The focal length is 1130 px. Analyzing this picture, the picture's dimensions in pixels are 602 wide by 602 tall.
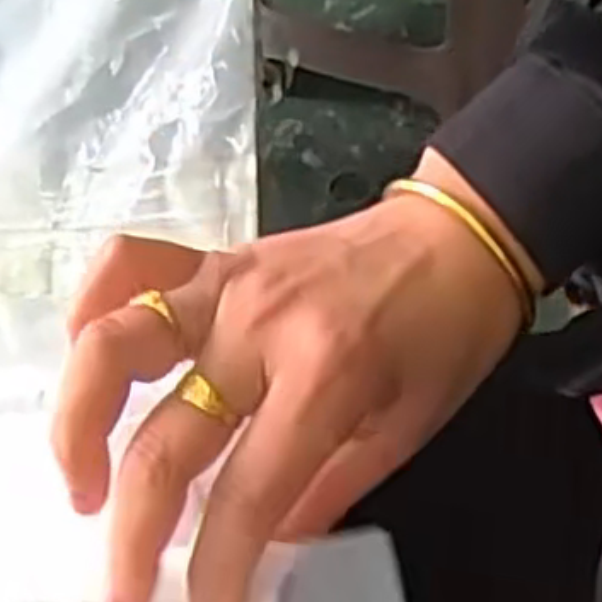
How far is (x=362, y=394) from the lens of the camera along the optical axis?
29.9 centimetres

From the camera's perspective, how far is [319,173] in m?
1.244

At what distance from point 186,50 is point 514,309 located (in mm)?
177

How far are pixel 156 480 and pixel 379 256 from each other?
0.296ft

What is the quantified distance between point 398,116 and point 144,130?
2.752 feet

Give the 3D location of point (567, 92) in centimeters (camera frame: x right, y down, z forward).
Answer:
(8.1, -6.3, 34.0)

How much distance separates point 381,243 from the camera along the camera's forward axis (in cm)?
33.4

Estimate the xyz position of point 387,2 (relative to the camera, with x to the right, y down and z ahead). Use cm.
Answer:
(10.1, -34.7, 129.5)

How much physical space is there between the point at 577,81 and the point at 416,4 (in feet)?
3.233

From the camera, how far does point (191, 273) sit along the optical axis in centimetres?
33.5

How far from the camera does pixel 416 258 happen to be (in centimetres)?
32.5

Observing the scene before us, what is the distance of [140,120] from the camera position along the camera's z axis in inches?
16.70

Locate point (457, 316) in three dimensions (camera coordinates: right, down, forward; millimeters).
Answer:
(45, 4, 326)

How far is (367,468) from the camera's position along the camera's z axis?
1.098 ft

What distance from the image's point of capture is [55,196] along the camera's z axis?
41.2cm

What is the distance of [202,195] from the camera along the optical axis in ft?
1.356

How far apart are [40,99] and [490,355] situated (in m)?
0.202

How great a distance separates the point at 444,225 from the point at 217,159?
4.47 inches
